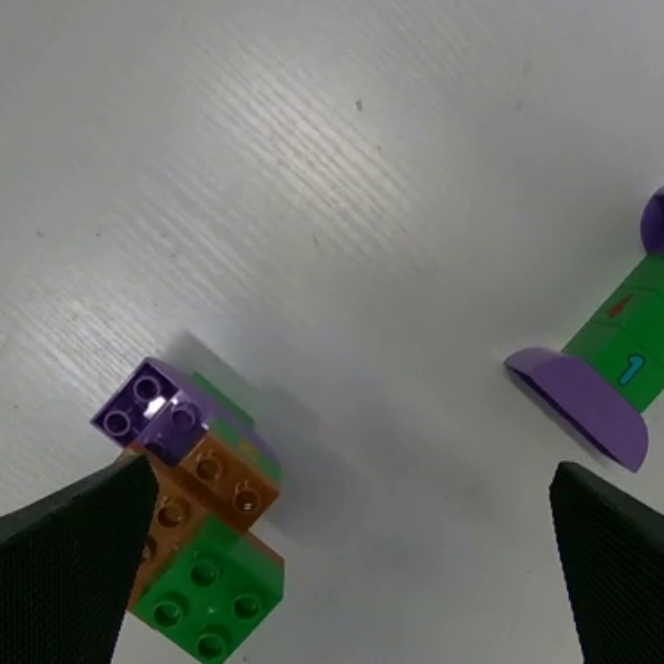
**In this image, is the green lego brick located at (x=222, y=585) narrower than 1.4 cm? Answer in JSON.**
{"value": false}

